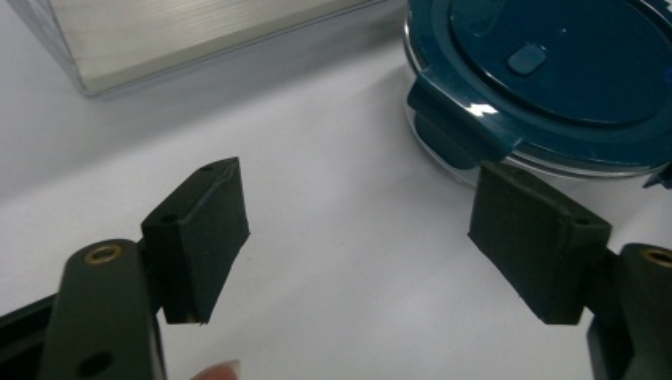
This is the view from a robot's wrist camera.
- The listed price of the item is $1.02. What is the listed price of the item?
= $1.02
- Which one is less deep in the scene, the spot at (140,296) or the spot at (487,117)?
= spot at (140,296)
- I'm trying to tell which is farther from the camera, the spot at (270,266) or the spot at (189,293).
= spot at (270,266)
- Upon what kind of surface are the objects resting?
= A plain white surface
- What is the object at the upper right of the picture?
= It is a round container with a dark blue clip-on lid.
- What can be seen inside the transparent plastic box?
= A pale, cream-coloured item with fine lines is inside the transparent plastic box.
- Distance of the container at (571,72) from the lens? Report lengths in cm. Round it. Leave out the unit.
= 15
